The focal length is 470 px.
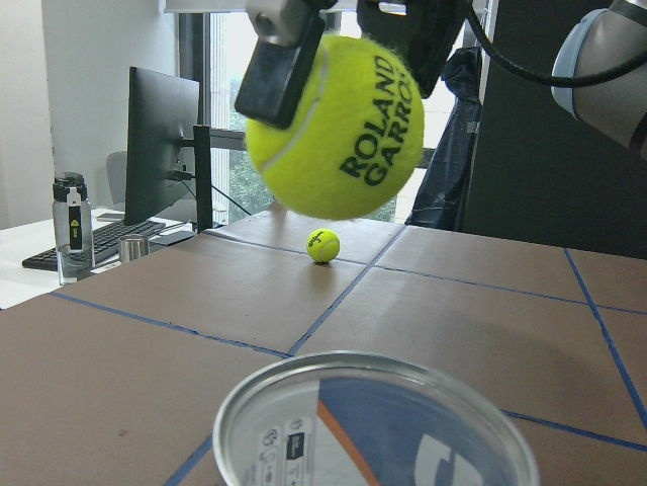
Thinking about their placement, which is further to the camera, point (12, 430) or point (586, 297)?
point (586, 297)

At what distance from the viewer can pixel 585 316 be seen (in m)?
0.770

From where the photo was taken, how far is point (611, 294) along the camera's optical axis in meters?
0.879

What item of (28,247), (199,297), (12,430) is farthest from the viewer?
(28,247)

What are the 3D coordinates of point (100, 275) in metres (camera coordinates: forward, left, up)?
(0.799, 0.379, -0.051)

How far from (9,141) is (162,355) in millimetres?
2113

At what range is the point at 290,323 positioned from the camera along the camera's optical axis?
0.673 meters

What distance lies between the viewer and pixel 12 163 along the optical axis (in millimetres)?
2180

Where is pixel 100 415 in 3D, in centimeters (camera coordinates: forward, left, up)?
(45.2, 21.5, -16.3)

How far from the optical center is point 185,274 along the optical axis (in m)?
0.827

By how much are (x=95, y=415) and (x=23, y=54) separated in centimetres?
215.0

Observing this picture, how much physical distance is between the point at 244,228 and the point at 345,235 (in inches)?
9.87

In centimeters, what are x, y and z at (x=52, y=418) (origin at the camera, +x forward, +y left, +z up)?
(44.2, 25.7, -16.3)

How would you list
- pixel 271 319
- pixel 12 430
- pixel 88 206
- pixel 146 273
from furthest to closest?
pixel 88 206 → pixel 146 273 → pixel 271 319 → pixel 12 430

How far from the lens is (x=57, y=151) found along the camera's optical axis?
83.62 inches

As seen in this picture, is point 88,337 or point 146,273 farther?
point 146,273

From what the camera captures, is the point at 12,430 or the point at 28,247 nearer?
the point at 12,430

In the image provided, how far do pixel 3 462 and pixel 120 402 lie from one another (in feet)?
0.355

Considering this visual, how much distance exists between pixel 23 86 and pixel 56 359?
2015 mm

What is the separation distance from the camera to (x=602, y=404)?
52.5 cm

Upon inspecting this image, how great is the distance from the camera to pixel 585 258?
3.587 ft

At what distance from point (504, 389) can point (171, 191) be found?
91.8 cm

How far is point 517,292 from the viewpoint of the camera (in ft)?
2.815
